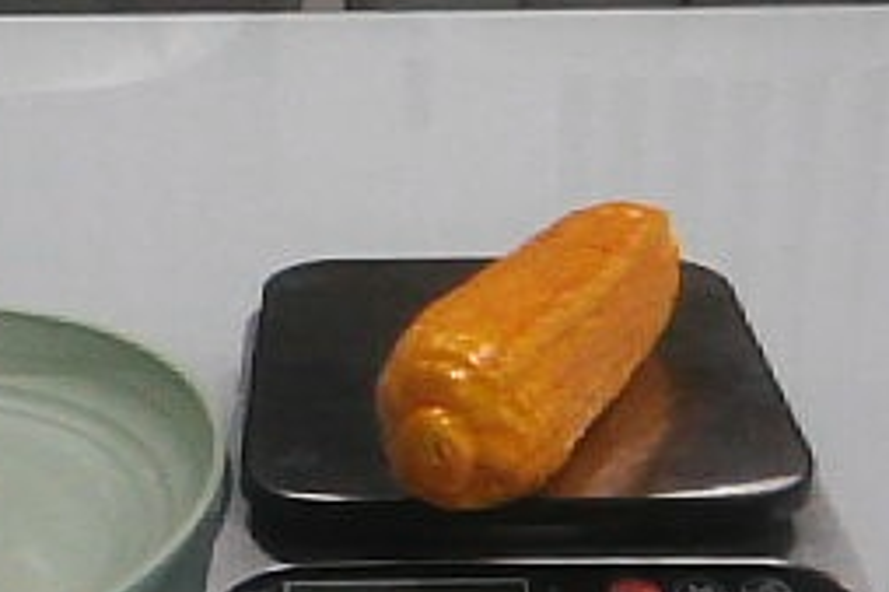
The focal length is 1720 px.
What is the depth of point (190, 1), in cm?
114.4
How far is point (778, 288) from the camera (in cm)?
60.7
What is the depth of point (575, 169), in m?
0.73
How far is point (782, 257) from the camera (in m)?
0.63
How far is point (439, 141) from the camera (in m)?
0.76
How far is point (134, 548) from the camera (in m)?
0.43
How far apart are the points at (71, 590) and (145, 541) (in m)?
0.03
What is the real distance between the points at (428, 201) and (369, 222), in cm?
3.4
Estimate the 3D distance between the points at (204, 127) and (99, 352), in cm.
30.9
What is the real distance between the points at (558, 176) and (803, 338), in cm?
18.2
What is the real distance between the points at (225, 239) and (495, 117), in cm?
18.9
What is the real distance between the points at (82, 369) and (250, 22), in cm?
66.7
